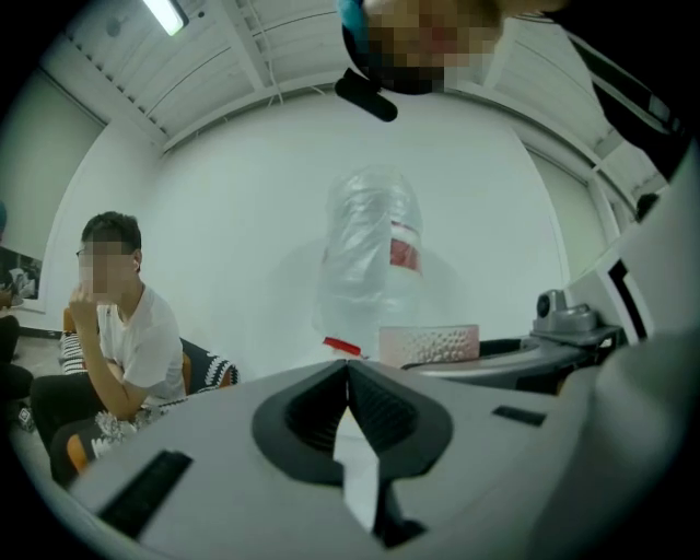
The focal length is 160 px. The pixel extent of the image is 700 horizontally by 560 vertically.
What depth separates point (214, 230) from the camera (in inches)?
30.09

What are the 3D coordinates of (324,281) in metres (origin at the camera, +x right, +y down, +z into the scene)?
(-0.054, 0.003, 0.338)

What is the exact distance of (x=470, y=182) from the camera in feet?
2.162

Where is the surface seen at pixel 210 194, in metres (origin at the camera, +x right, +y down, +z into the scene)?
(-0.937, -0.577, 0.833)

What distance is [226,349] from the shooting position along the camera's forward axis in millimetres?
629

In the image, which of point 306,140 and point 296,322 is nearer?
point 296,322

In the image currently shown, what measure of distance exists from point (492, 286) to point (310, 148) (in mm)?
1168

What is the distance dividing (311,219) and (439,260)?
1.869 feet

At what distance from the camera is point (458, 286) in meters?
0.568

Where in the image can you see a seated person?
(115, 327)

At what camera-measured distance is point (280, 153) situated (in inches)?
32.25

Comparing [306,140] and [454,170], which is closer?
[454,170]

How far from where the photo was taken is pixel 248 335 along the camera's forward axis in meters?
0.631

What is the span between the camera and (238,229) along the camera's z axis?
0.742 metres

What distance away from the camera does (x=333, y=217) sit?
0.369 m

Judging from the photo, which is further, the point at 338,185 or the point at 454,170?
the point at 454,170

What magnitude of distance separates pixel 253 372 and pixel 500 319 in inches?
41.23

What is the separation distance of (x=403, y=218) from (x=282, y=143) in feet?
3.456
